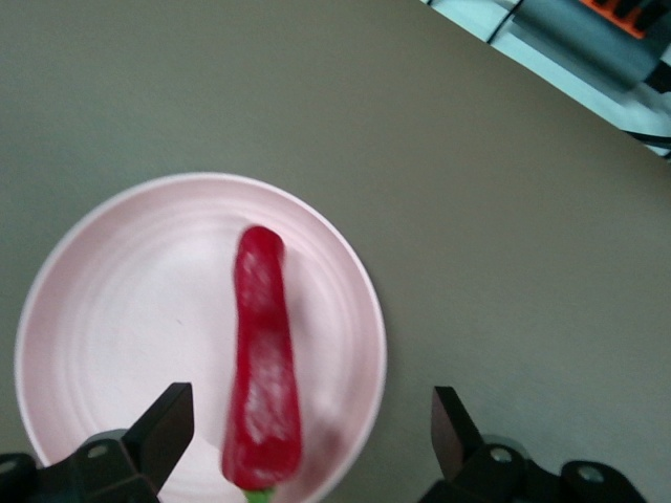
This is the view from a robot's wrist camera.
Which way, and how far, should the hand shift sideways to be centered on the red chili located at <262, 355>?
Left by 1.1 in
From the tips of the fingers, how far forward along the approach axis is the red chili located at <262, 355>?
1.4 in
